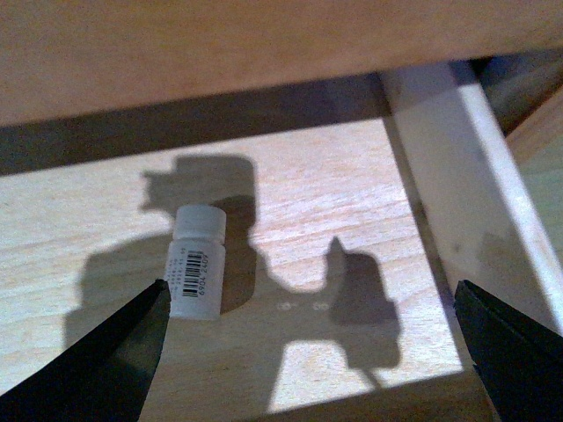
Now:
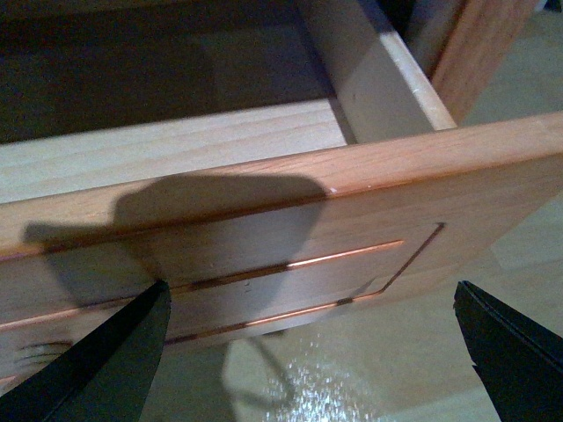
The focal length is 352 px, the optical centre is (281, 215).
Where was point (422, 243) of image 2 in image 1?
hidden
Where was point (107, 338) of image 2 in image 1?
on the gripper
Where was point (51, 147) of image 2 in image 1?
[96, 171]
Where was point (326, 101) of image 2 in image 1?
[380, 121]
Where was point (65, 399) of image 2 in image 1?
on the gripper
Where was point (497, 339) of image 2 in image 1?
on the gripper
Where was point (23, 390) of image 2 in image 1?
on the gripper
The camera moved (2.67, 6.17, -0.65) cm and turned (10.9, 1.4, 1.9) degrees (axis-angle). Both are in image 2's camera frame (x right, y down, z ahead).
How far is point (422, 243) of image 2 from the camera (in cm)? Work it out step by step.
Match in image 1: hidden, so can't triangulate
Depth by eye ~ 12.6 cm
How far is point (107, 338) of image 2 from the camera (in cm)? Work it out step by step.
Match in image 1: it moves with the camera, so can't triangulate
Depth by eye ~ 7.4 cm
